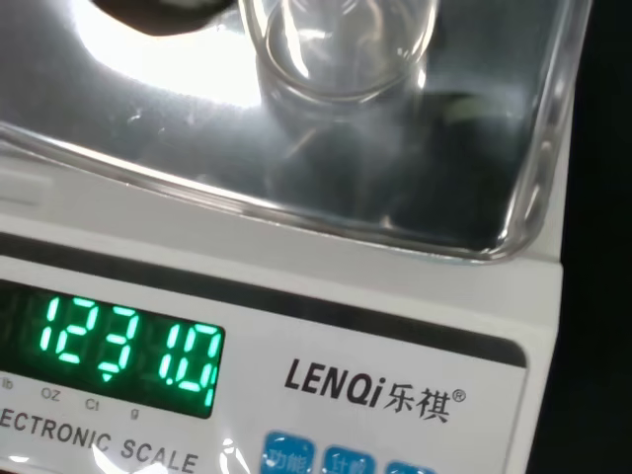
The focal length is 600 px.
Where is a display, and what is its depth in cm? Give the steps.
Location: (109, 350)
Endpoints: (95, 392), (115, 304)
Span in the image = √((115 - 95)² + (392 - 304)²) = 90 px
Actual span ≈ 2.5 cm
Distance from the camera = focal length · actual span / span in the image = 600 · 2.5 / 90 = 16.7 cm
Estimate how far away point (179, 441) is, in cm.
16.3
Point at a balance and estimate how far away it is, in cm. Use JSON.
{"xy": [249, 286], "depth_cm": 15.8}
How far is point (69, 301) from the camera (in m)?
0.166
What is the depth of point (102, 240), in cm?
16.2
